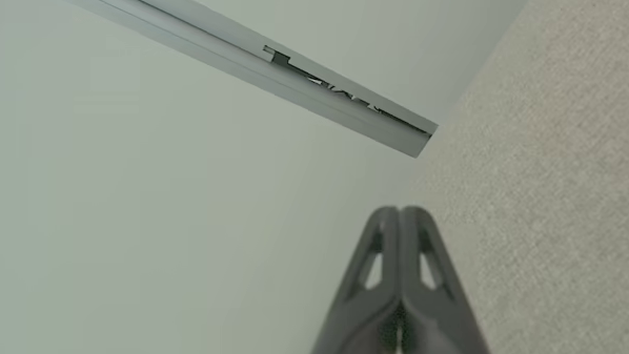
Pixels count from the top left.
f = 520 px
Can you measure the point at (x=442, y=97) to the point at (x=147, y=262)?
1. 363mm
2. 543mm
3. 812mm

2. 543mm

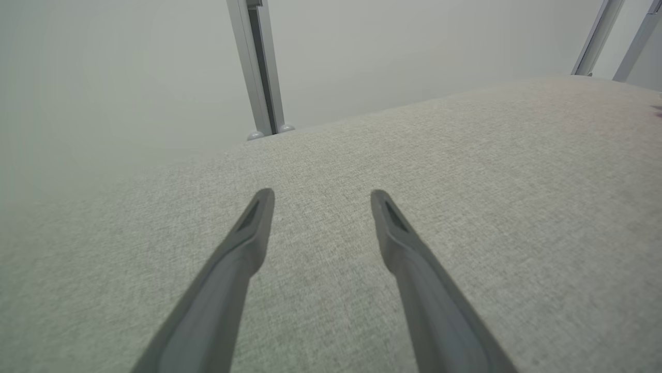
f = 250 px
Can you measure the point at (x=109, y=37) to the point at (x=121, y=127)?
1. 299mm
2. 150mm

2. 150mm

